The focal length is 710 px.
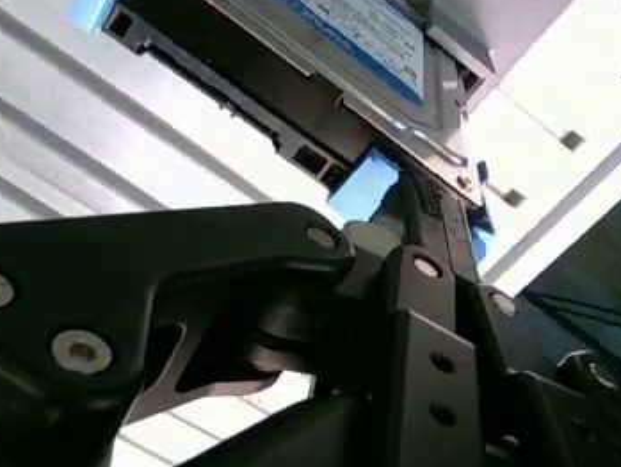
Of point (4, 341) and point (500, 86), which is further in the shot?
point (500, 86)

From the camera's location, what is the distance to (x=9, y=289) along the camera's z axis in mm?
82

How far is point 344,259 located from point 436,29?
179 mm

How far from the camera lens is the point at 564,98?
1.046ft

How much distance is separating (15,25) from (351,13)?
0.184 meters

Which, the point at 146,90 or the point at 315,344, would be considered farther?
the point at 146,90

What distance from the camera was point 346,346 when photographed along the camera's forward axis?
114 mm

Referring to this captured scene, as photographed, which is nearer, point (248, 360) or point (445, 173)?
point (248, 360)

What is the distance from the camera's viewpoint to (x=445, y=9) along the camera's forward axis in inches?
11.73

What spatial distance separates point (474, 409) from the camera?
89 mm

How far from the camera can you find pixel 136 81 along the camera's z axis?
34.0 centimetres

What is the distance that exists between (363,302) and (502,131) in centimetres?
23.8

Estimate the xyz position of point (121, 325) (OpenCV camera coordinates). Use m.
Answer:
(-0.022, 0.011, 0.083)

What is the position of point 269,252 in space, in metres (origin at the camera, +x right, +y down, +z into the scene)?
(-0.006, 0.003, 0.108)

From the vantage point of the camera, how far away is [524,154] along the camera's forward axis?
33.5 cm

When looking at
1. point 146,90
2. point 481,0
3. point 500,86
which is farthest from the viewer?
point 146,90

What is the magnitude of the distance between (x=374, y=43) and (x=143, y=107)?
162mm

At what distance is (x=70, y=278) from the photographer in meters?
0.087

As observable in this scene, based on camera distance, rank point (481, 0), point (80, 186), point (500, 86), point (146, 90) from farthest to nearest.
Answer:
1. point (80, 186)
2. point (146, 90)
3. point (500, 86)
4. point (481, 0)

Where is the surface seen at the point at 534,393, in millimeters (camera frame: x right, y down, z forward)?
(32, 23, 97)

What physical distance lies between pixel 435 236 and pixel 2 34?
10.57 inches

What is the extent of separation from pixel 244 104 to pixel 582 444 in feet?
0.385

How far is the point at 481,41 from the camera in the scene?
303mm
